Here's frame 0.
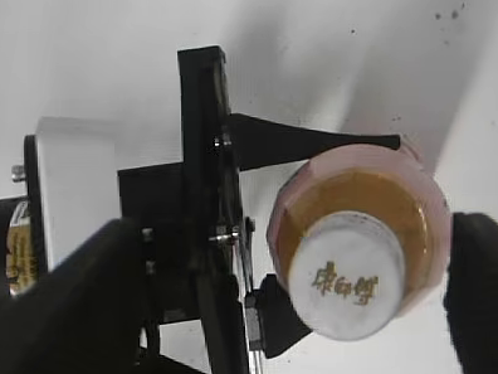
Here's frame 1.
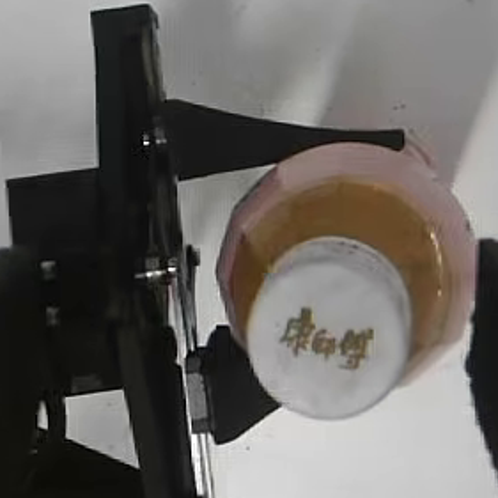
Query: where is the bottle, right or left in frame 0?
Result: right
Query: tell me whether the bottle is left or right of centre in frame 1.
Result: right
